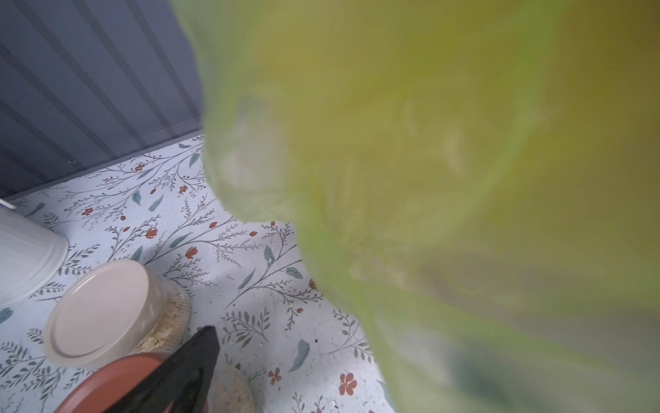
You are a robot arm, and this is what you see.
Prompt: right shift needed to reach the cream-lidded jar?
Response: No.

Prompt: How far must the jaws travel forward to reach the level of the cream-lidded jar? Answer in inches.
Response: 2.7 inches ahead.

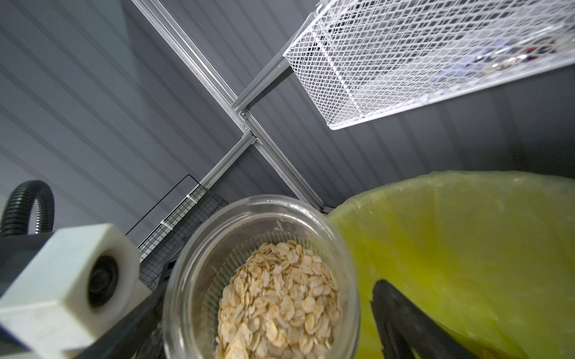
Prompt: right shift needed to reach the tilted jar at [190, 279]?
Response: No.

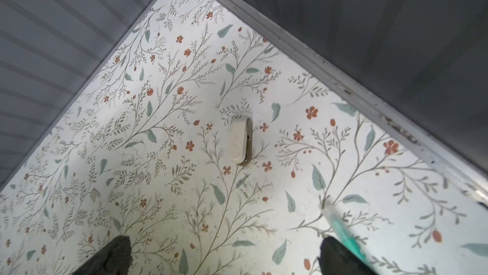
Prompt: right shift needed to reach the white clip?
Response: Yes.

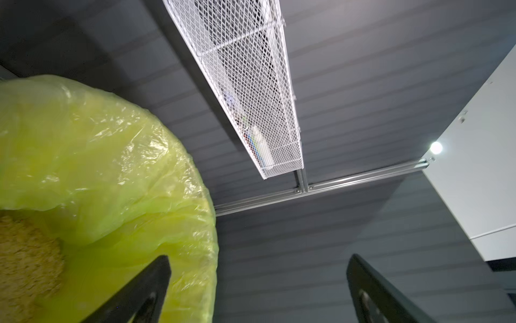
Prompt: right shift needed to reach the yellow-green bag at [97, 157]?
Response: No.

